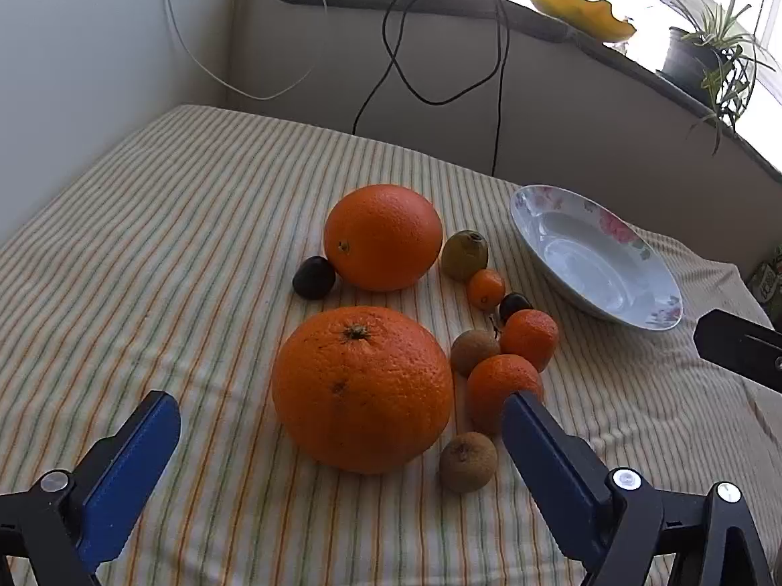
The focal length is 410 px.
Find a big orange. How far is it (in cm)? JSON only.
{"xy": [362, 381], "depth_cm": 13.9}
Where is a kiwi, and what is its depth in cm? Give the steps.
Pixel: (462, 257)
Endpoints: (450, 237), (475, 272)
Size in the image = sqrt((475 - 450)^2 + (272 - 237)^2) = 43 px
True size: about 2.9 cm
Depth = focal length * true size / size in the image = 410 * 2.9 / 43 = 27.7 cm
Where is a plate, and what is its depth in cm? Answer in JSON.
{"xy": [582, 245], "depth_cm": 33.3}
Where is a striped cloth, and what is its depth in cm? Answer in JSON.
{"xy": [266, 574], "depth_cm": 12.4}
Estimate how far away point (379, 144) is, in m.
0.405
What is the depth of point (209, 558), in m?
0.123
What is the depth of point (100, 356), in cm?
17.5
